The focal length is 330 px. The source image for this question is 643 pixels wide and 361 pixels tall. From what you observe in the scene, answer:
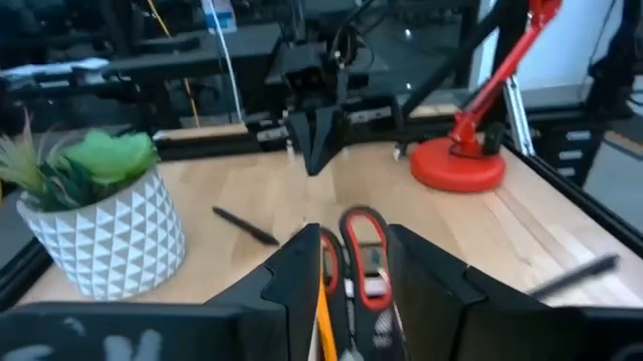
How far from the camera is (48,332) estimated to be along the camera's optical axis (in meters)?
0.037

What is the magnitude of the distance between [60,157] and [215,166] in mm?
314

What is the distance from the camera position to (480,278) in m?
0.068

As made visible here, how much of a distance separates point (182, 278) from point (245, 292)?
372 mm

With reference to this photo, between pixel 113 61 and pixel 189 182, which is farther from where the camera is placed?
pixel 113 61

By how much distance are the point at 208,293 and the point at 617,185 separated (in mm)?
2036

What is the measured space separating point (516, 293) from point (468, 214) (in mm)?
417

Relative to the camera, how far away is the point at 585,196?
45.0cm

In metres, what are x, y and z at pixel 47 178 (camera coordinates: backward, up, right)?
(-0.299, 0.005, -0.258)

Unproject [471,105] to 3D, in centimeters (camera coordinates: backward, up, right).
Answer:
(-50.9, 12.3, 23.2)

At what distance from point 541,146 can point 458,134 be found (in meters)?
0.286

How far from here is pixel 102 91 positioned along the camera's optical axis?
1.594 metres

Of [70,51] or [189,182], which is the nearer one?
[189,182]

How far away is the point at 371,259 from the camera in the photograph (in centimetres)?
34.6

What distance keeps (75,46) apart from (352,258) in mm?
3655

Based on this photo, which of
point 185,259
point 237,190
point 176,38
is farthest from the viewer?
point 176,38

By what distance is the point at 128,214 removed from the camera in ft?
1.071

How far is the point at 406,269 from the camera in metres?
0.093

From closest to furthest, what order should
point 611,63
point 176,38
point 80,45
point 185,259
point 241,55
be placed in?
point 185,259 → point 611,63 → point 241,55 → point 176,38 → point 80,45

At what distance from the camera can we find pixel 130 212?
0.328m

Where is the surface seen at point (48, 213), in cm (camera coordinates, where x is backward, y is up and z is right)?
(-30.2, -2.7, -25.9)

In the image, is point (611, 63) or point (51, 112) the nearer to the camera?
point (611, 63)

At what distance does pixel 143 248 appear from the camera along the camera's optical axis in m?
0.349
